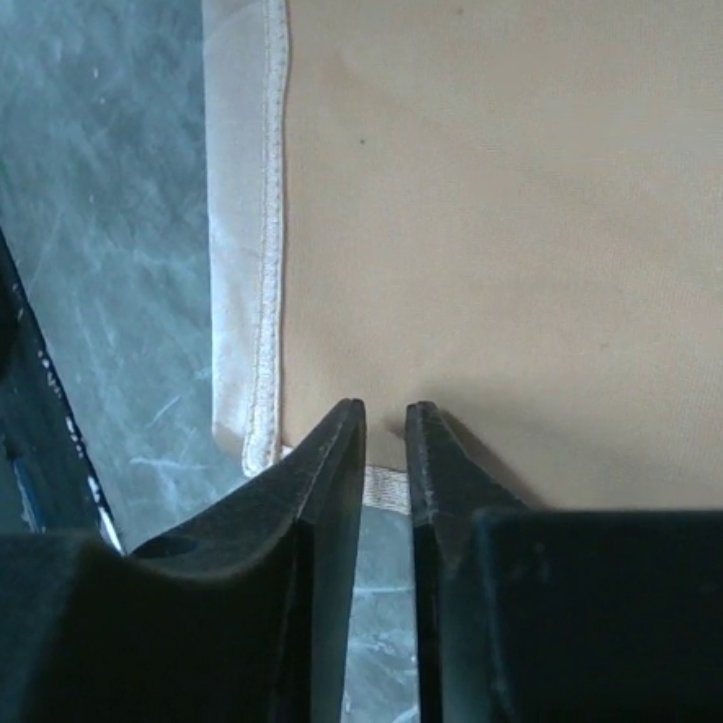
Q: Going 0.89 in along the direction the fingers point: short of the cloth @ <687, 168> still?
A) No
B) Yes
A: A)
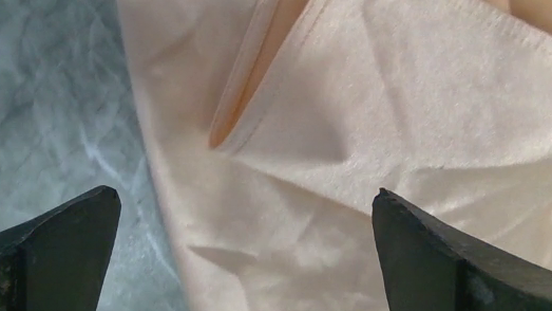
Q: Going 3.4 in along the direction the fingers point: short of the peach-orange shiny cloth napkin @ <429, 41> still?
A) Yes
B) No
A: B)
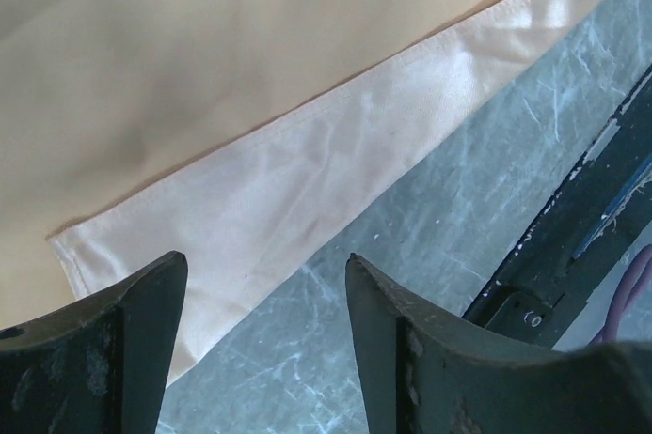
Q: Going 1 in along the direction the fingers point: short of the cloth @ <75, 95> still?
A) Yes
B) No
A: A)
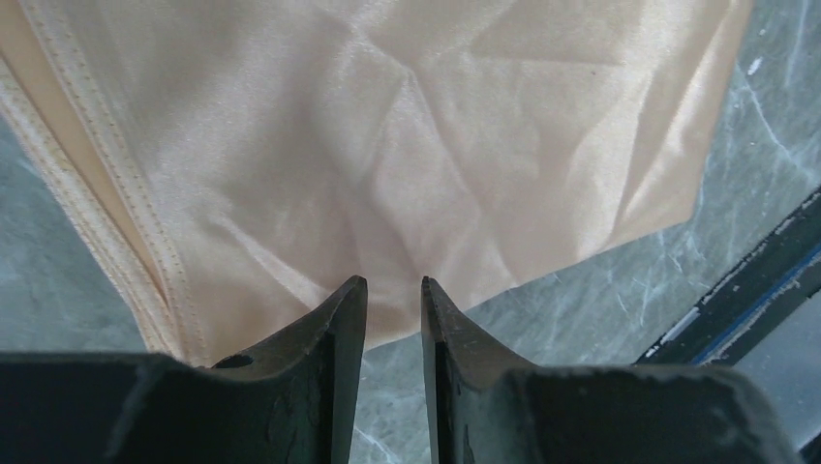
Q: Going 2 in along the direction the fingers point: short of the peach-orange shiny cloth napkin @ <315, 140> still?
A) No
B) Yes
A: A)
